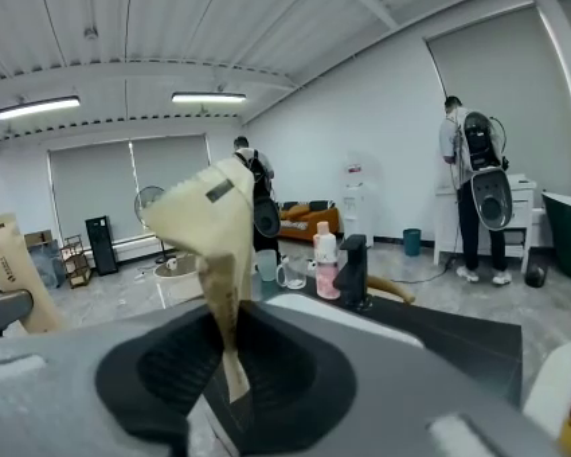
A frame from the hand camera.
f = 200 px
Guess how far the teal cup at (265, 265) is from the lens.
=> 0.74 m.
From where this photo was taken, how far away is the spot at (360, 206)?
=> 2.82 m.
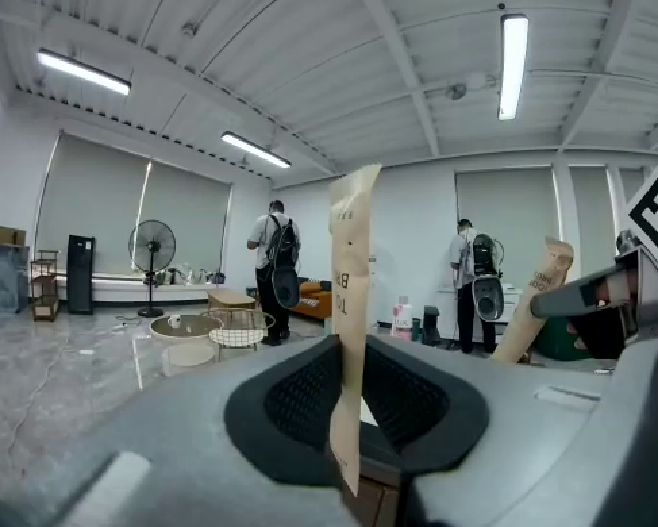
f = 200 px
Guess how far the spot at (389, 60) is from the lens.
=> 1.28 m.
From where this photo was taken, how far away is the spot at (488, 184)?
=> 2.43 m.
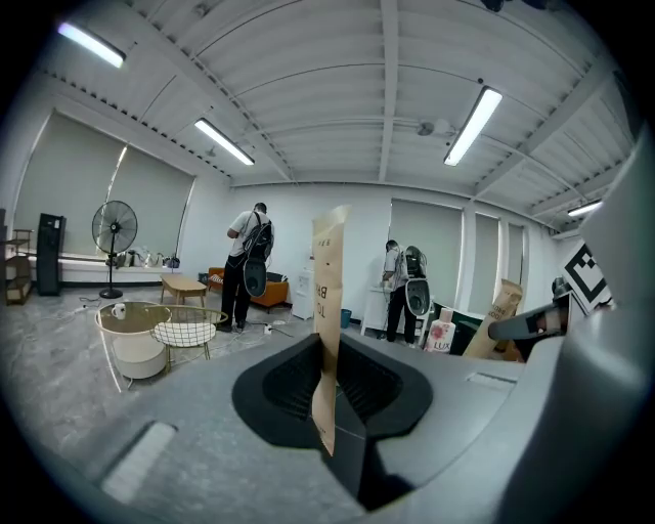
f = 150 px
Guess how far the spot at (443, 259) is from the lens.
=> 2.62 m.
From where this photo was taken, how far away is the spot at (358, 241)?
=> 2.90 m.
